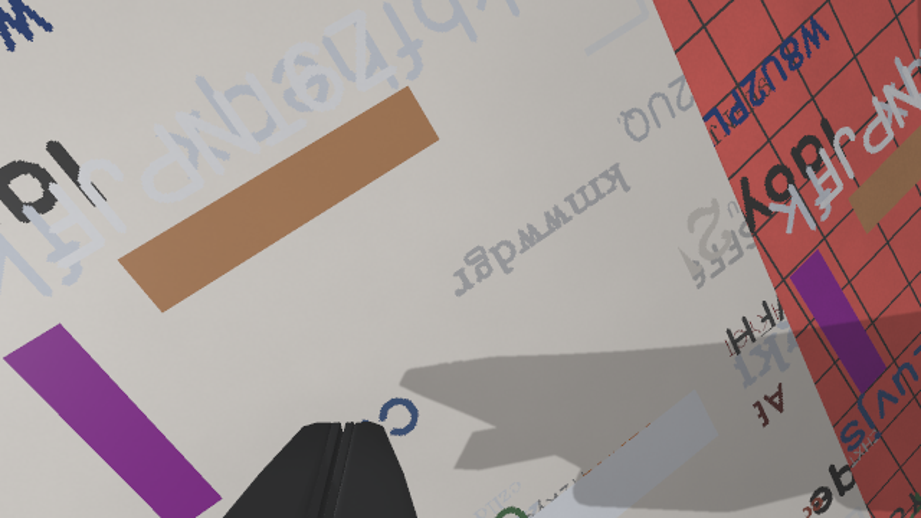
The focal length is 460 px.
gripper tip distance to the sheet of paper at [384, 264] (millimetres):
36
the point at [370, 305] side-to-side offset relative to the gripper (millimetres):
3 to the right
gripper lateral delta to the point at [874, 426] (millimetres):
163 to the right
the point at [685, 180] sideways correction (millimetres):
84 to the right
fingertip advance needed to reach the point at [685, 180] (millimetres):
54
